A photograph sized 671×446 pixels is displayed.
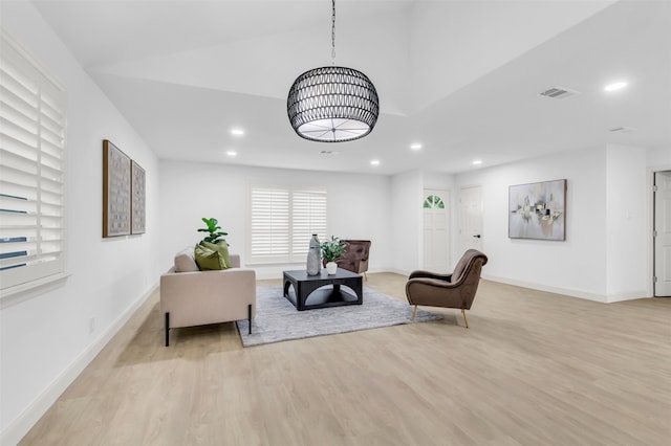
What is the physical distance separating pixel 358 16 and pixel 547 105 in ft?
7.16

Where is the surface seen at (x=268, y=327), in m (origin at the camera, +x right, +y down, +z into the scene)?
(-0.74, 1.16, 3.66)

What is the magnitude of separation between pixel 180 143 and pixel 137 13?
2935mm

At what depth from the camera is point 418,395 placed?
7.39ft

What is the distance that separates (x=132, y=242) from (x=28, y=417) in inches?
106

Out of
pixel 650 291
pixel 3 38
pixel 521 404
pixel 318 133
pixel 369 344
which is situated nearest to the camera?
pixel 3 38

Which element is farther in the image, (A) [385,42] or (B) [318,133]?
(A) [385,42]

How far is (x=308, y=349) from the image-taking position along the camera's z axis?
10.1 feet

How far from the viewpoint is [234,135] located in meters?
4.57

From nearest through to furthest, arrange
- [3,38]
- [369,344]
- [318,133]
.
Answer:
[3,38] < [318,133] < [369,344]

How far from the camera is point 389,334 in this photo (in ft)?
11.4

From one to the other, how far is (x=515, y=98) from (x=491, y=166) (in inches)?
154

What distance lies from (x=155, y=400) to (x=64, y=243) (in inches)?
48.9

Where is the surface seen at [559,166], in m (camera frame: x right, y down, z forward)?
(3.81, -0.95, 5.58)

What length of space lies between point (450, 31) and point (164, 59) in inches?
104

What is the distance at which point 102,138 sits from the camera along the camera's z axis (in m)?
3.10

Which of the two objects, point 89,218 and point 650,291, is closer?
point 89,218

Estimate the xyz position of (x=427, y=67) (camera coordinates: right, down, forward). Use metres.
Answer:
(0.96, -1.64, 3.45)

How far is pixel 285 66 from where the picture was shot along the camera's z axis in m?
3.27

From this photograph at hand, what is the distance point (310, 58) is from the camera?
11.1ft

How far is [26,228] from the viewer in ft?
5.89

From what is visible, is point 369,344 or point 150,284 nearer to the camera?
point 369,344

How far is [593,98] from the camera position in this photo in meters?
3.19
